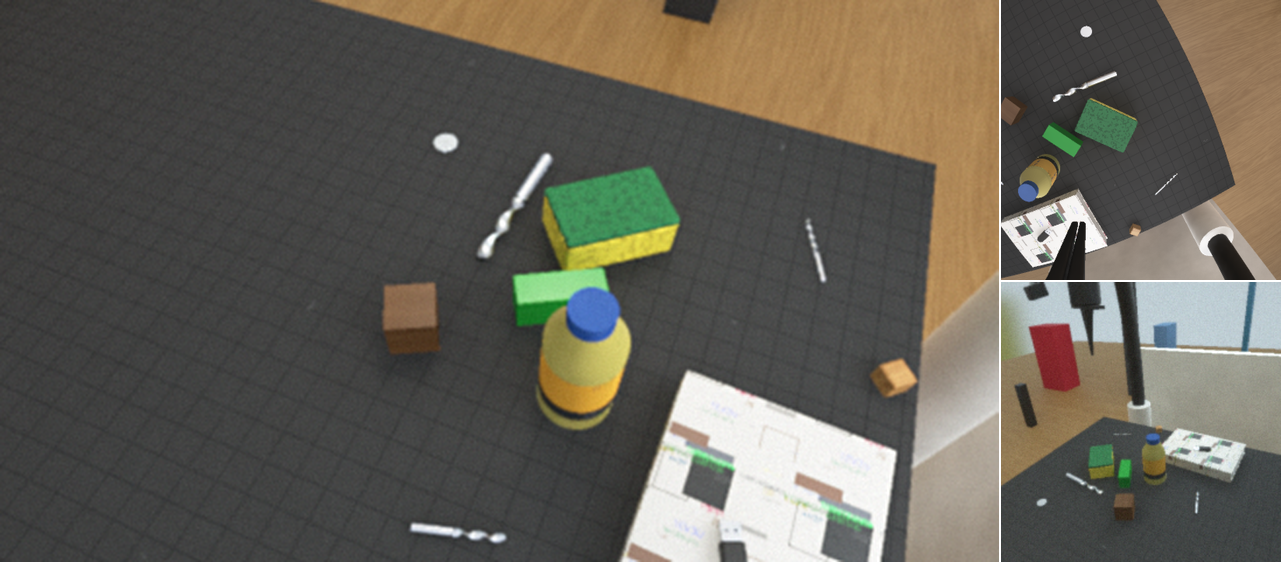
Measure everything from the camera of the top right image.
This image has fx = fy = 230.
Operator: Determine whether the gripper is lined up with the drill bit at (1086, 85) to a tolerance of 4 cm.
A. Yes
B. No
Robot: B. No
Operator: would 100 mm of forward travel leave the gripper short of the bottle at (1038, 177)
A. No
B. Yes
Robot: B. Yes
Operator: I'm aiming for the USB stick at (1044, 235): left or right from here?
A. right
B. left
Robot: B. left
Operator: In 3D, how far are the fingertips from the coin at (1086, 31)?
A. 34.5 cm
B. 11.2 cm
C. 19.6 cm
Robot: A. 34.5 cm
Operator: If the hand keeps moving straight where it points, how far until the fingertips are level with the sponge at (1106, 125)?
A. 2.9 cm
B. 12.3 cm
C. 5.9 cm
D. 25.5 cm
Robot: D. 25.5 cm
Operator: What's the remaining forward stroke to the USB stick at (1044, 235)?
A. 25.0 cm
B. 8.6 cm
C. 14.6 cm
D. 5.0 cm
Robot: A. 25.0 cm
